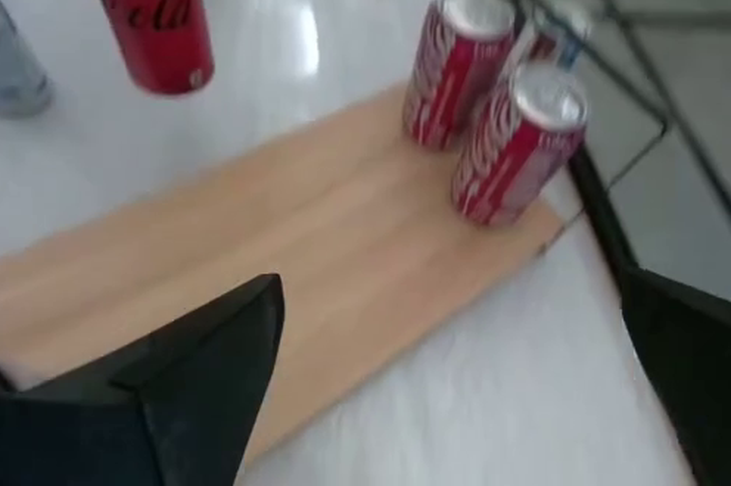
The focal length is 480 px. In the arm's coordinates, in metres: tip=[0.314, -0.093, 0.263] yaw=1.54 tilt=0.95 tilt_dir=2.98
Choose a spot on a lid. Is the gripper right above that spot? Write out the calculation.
Lid: at (548, 96)
Going straight down, the gripper lands at: (347, 456)
Offset right in the image ≈ 0.098 m
Offset up in the image ≈ 0.187 m
Image right, in the arm's axes = (cos(yaw), sin(yaw)) = (cos(1.54), sin(1.54)) = (0.031, 1.000)
Image up, in the arm's axes = (-sin(yaw), cos(yaw)) = (-1.000, 0.031)
Move = offset right * image right + offset up * image up = 0.098 * (0.031, 1.000) + 0.187 * (-1.000, 0.031) = (-0.184, 0.104) m
Goal = tip + move = (0.314, -0.093) + (-0.184, 0.104) = (0.130, 0.011) m
Length of the move = sqrt((-0.184)^2 + 0.104^2) = 0.211 m
Lined up (within 0.02 m)? 0.211 >= 0.02, so no
